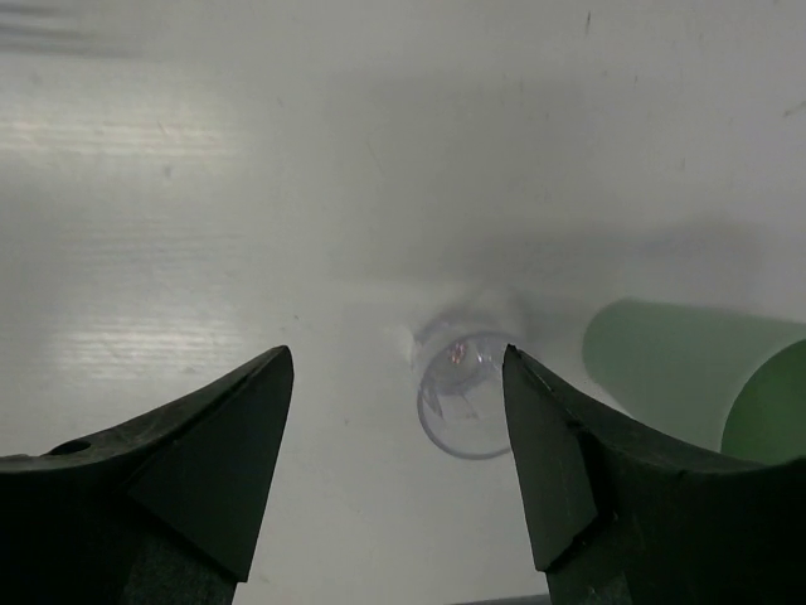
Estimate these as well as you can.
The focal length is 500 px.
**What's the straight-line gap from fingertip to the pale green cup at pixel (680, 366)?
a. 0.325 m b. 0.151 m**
b. 0.151 m

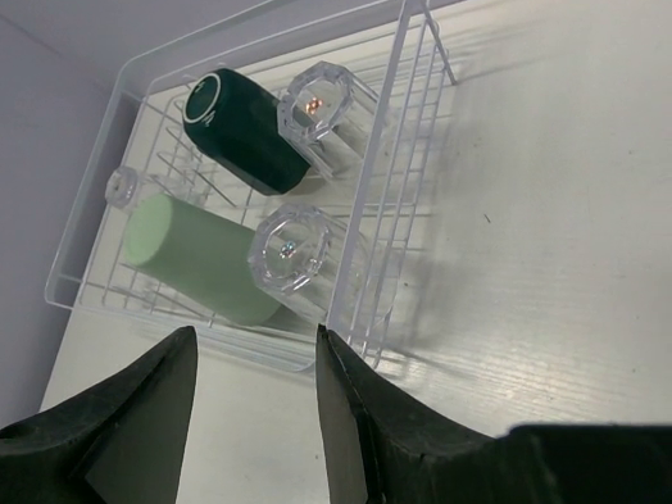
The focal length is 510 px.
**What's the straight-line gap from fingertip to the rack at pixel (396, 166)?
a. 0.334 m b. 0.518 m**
a. 0.334 m

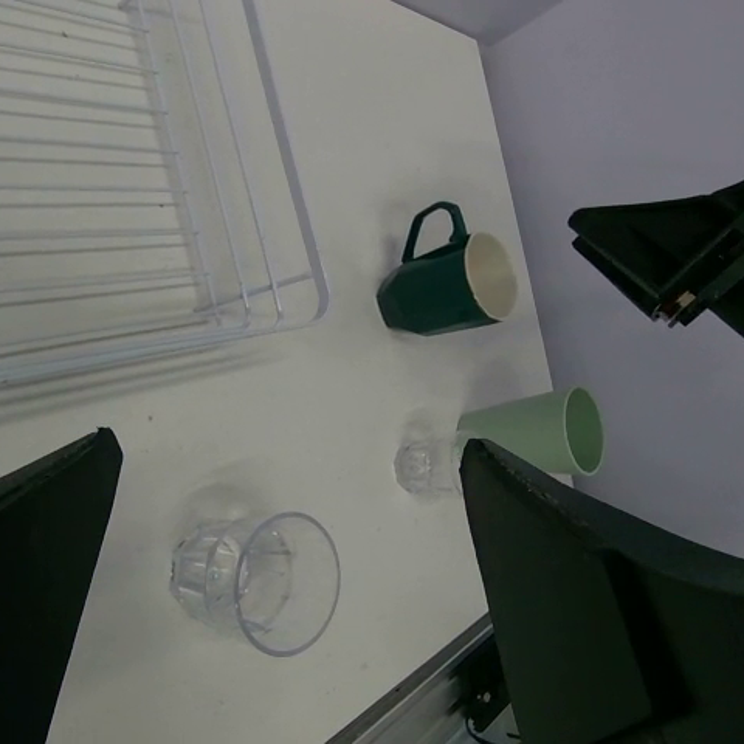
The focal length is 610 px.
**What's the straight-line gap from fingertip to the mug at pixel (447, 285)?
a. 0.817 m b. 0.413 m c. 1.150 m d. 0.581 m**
b. 0.413 m

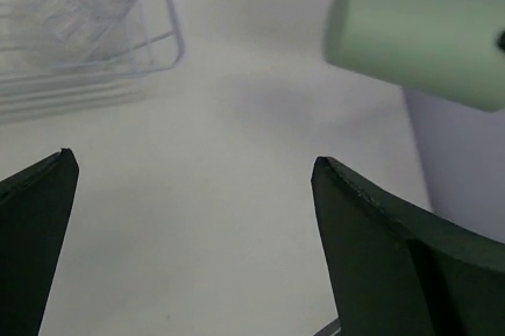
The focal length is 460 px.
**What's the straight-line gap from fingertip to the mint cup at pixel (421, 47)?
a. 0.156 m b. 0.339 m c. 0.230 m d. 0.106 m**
c. 0.230 m

